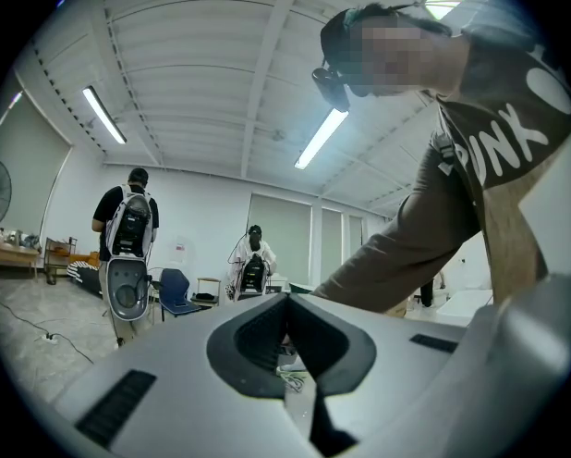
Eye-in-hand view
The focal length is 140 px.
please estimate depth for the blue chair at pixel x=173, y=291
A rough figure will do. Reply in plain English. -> Its depth is about 1.4 metres.
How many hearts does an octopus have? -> An octopus has three hearts.
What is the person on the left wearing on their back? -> A backpack
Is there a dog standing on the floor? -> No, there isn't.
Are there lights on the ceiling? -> Yes, there are.
